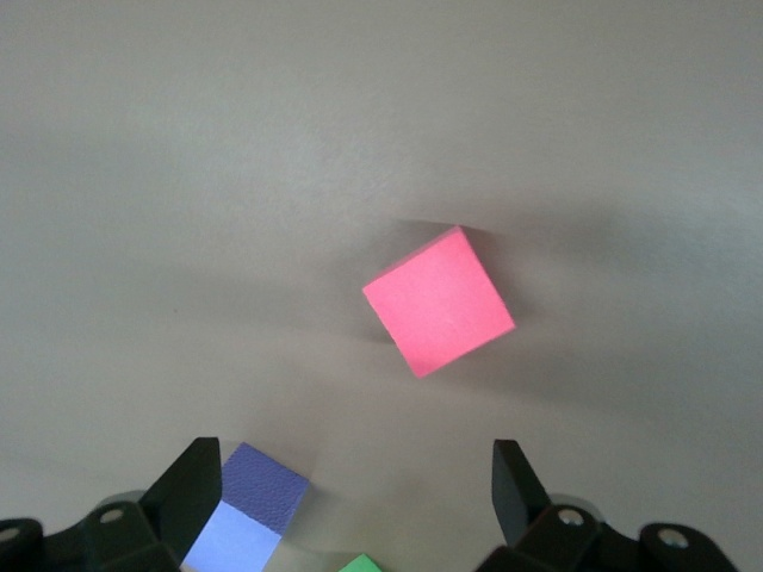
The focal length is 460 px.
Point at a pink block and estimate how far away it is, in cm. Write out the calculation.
Pixel: (435, 300)
Opposite edges: (388, 331), (487, 276)
Apparent size = √((487 - 388)² + (331 - 276)²) = 113 px
Actual size ≈ 6.1 cm
Depth = focal length × actual size / apparent size = 460 × 6.1 / 113 = 24.8 cm
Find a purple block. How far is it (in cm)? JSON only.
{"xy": [260, 487], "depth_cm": 31.9}
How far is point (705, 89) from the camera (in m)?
0.264
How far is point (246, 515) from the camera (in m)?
0.292
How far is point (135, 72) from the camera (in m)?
0.307
